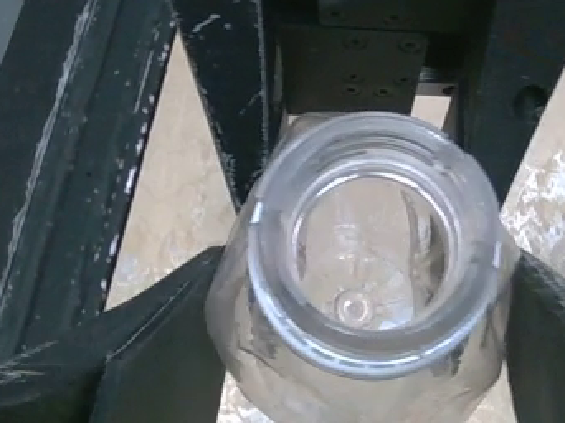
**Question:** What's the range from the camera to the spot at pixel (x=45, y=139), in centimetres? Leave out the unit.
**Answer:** 44.5

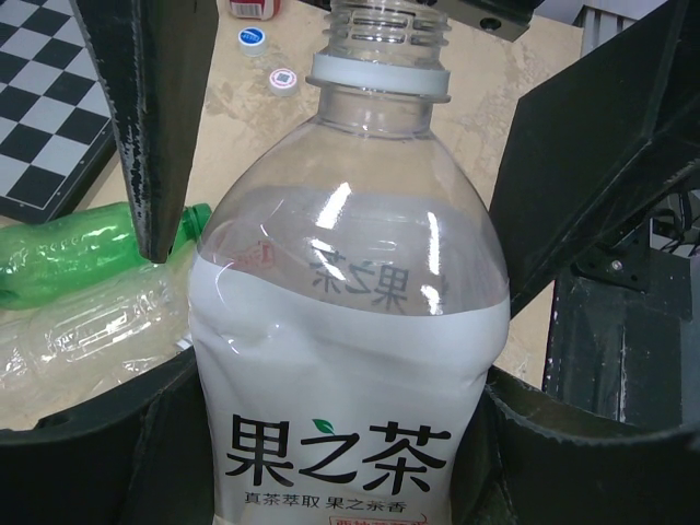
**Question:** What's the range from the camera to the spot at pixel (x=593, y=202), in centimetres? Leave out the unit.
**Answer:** 9.1

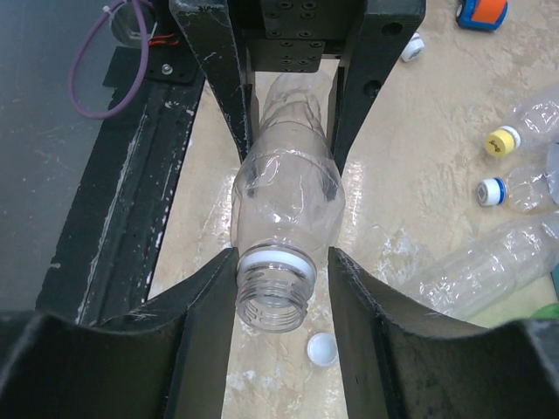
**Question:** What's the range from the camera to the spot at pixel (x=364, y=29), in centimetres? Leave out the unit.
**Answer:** 12.8

